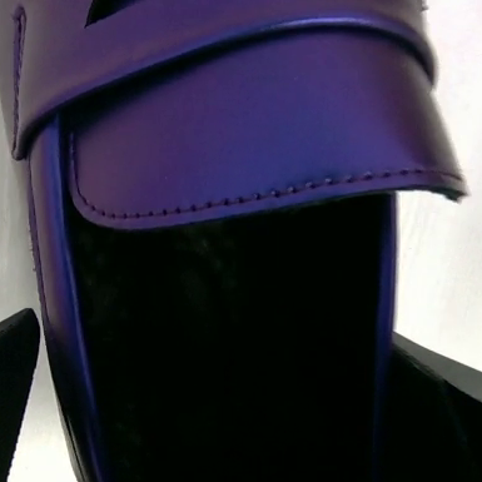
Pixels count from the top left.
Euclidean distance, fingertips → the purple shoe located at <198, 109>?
3.1in
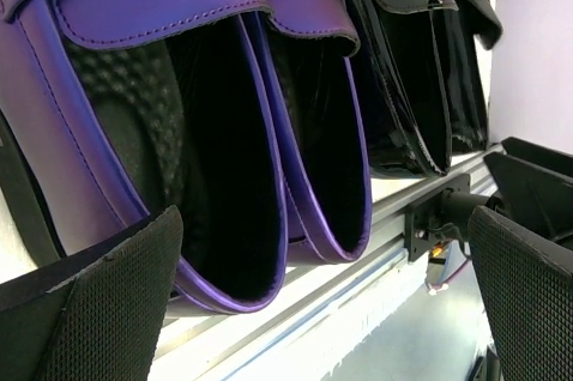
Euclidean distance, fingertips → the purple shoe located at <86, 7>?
3.9in
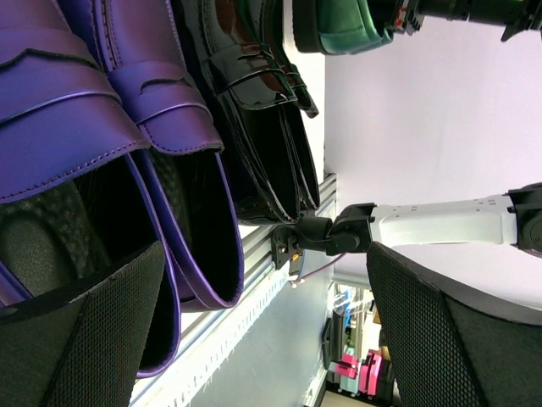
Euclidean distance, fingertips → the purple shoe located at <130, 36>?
5.6in
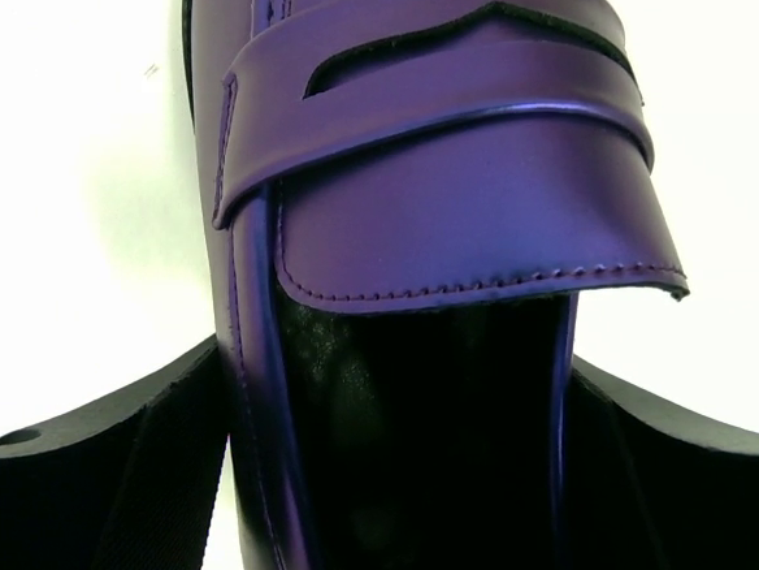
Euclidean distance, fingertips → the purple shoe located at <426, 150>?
3.2in
